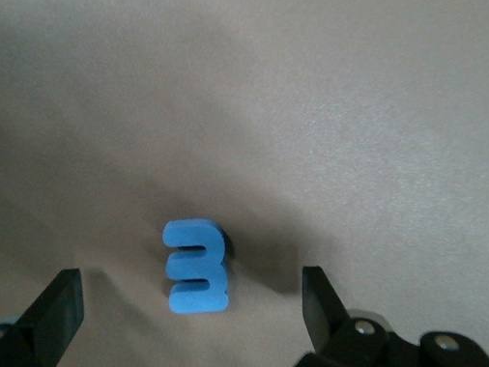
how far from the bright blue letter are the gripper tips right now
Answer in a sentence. Measured from the fingertips, the bright blue letter is 2.0 centimeters away.
